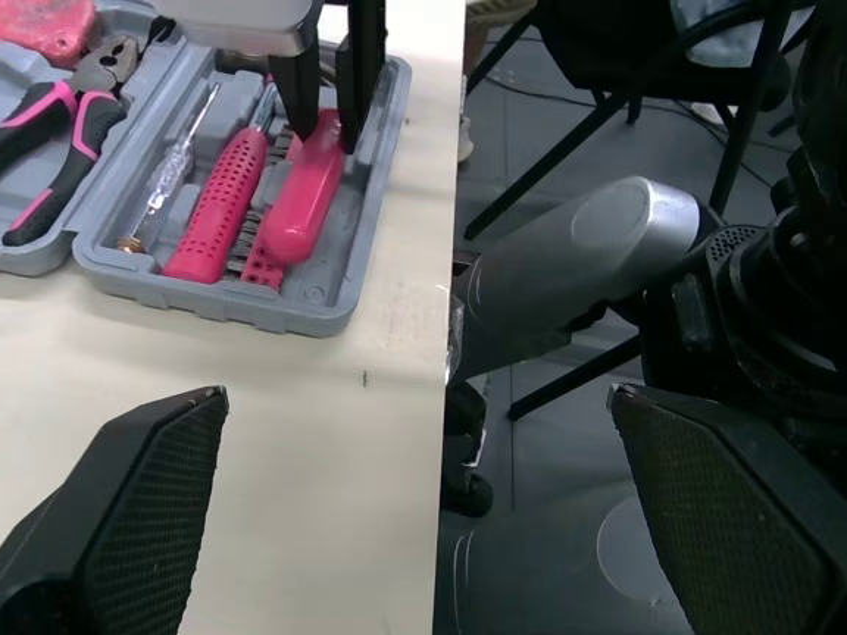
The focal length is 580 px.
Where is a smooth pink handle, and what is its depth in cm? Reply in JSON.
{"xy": [197, 260], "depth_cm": 23.3}
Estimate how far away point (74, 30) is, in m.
0.308
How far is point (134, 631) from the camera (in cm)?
6.5
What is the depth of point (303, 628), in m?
0.183
